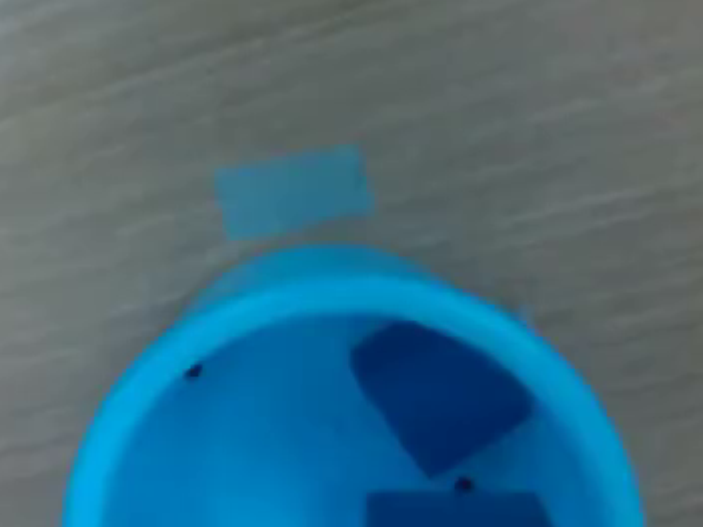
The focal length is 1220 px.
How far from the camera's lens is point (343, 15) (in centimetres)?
26.6

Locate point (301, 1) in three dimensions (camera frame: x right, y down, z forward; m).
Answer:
(-0.011, -0.057, 0.264)

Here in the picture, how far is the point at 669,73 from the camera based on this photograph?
27.4 centimetres

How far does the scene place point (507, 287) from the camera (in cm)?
28.2

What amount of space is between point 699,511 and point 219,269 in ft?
0.408

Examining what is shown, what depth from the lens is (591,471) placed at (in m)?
0.212

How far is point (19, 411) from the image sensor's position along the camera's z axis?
280 millimetres

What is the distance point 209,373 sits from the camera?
276 millimetres

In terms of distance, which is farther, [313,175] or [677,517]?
[677,517]

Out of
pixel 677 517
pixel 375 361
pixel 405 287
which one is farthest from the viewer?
pixel 677 517

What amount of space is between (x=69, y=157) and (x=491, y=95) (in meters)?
0.095

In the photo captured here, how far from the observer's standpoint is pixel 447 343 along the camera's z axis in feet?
0.838

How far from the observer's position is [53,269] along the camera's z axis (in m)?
0.273

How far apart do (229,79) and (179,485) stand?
0.295ft

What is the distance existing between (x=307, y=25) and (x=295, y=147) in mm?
27

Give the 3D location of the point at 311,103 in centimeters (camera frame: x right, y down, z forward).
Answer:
(-0.9, -3.5, 26.9)

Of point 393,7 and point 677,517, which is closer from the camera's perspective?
point 393,7

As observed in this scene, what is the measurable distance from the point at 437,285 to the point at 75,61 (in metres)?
0.106

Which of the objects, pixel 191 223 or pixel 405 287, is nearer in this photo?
pixel 405 287

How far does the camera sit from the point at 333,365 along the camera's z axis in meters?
0.278

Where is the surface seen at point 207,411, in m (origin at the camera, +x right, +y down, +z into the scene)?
(-0.033, 0.034, 0.277)

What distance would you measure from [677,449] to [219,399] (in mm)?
106

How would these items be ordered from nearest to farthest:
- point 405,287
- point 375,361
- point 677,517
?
point 405,287, point 375,361, point 677,517
